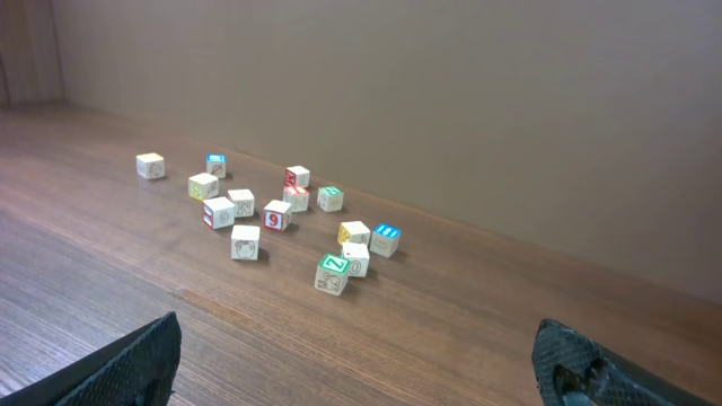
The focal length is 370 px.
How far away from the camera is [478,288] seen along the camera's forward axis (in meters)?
0.454

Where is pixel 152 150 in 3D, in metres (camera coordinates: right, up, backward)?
(-0.380, 0.095, -0.675)

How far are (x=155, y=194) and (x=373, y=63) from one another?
1.273 feet

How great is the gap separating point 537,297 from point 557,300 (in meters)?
0.026

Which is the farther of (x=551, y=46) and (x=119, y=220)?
(x=551, y=46)

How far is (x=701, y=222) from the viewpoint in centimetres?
50.3

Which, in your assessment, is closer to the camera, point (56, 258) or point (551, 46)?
point (56, 258)

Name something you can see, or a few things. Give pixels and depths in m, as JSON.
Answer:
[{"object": "plain wall", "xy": [451, 102], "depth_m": 0.566}]

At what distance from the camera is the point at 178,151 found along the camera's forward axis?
0.692 metres

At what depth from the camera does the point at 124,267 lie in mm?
375

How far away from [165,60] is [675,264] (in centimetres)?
95.8

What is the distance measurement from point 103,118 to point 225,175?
0.390 m

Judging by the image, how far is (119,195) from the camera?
0.505 metres

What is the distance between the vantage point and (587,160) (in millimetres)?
526

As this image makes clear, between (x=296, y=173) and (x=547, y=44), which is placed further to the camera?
(x=296, y=173)

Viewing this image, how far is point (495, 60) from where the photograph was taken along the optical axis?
524mm

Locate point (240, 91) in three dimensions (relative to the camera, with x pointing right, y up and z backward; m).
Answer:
(-0.223, 0.210, -0.697)

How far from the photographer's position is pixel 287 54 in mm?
637
